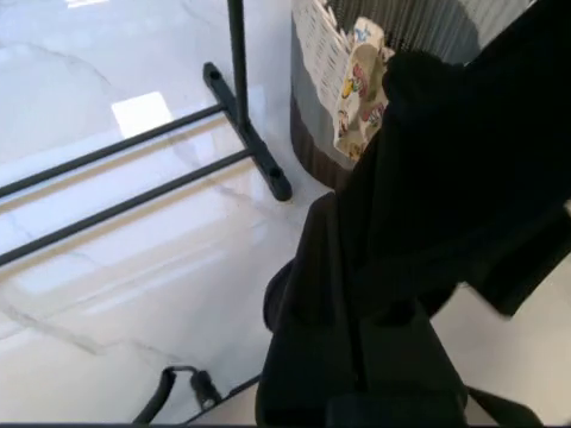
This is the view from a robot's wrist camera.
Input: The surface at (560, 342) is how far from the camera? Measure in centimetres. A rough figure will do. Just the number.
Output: 77
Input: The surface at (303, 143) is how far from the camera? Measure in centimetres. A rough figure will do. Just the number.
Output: 81
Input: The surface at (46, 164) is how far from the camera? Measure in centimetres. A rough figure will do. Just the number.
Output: 84
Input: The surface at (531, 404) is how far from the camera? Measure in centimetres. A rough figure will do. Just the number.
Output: 72
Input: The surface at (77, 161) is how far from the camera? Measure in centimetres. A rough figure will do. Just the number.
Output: 84
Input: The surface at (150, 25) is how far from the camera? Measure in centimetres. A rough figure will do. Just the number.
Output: 104
